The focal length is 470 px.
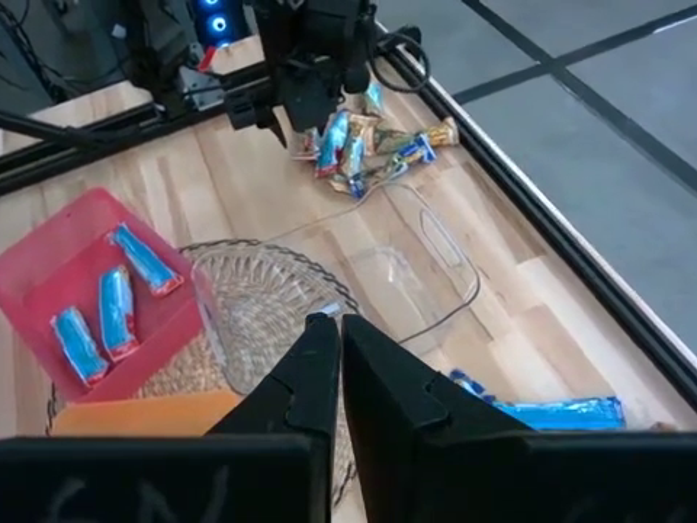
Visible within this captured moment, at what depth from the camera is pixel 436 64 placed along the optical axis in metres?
2.149

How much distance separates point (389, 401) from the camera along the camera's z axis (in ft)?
0.233

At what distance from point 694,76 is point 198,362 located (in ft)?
7.546

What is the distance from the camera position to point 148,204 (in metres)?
0.668

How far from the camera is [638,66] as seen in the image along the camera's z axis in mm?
2064

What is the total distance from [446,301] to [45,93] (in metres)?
1.702

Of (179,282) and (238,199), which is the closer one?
(179,282)

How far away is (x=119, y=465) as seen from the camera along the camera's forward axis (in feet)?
0.106

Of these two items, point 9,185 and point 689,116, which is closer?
point 9,185

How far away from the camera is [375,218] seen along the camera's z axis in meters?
0.632

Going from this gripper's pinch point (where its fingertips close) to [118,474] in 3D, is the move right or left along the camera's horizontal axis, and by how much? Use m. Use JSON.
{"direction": "left", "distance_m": 0.016}

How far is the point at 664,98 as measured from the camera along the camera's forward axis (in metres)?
1.950

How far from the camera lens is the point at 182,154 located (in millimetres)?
719

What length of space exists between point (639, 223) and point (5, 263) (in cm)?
174.9

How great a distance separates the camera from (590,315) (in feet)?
1.783

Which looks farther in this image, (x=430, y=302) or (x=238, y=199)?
(x=238, y=199)

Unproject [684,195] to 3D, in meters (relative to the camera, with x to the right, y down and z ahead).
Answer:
(1.113, -0.221, 1.681)

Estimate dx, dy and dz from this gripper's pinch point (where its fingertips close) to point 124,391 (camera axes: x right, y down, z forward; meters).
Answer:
(-0.242, 0.123, 0.380)

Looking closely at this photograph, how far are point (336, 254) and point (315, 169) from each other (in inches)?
5.97

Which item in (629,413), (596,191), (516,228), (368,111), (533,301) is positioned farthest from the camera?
(596,191)

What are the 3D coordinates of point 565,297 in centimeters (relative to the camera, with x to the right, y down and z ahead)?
(24.2, 4.0, 55.7)

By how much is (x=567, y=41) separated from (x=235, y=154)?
203.8 centimetres

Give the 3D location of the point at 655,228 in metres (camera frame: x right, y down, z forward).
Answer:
(0.979, -0.105, 1.611)

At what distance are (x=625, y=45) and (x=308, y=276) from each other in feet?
7.231

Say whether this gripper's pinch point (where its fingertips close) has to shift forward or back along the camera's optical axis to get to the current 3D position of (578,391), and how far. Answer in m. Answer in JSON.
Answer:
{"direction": "forward", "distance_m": 0.390}

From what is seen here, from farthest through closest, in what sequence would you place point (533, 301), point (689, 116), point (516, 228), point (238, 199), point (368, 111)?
point (689, 116) → point (368, 111) → point (238, 199) → point (516, 228) → point (533, 301)

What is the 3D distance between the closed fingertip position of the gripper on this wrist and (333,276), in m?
0.474
